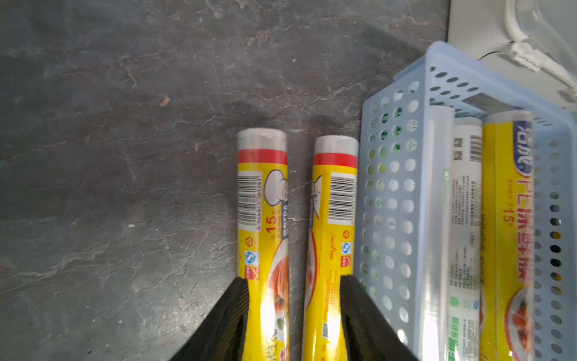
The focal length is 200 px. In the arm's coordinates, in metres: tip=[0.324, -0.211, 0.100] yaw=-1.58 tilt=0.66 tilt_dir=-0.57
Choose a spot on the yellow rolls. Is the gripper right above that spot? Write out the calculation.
Yellow rolls: pixel (268, 238)
Where the gripper would land: (263, 257)
Gap right in the picture ≈ 0.004 m
Gap up in the picture ≈ 0.013 m
Picture right, in the arm's axes = (cos(yaw), sin(yaw)) = (cos(-1.58), sin(-1.58)) = (-0.009, -1.000)
Picture up, in the arm's axes = (-sin(yaw), cos(yaw)) = (1.000, -0.009)
Move = gap right × picture right + gap up × picture up = 0.004 × (-0.009, -1.000) + 0.013 × (1.000, -0.009) = (0.013, -0.004) m
Goal = tip + move = (0.324, -0.211) + (0.013, -0.004) = (0.337, -0.215) m
Length of the move = √(0.013² + (-0.004)²) = 0.014 m
Lined up (within 0.02 m)? 0.014 < 0.02, so yes
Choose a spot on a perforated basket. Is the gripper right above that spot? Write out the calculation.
Perforated basket: pixel (392, 200)
Where the gripper would land: (263, 257)
Gap right in the picture ≈ 0.103 m
Gap up in the picture ≈ 0.037 m
Picture right, in the arm's axes = (cos(yaw), sin(yaw)) = (cos(-1.58), sin(-1.58)) = (-0.009, -1.000)
Picture up, in the arm's axes = (-sin(yaw), cos(yaw)) = (1.000, -0.009)
Move = gap right × picture right + gap up × picture up = 0.103 × (-0.009, -1.000) + 0.037 × (1.000, -0.009) = (0.036, -0.103) m
Goal = tip + move = (0.324, -0.211) + (0.036, -0.103) = (0.360, -0.314) m
Length of the move = √(0.036² + (-0.103)²) = 0.109 m
Lined up (within 0.02 m)? 0.109 ≥ 0.02, so no
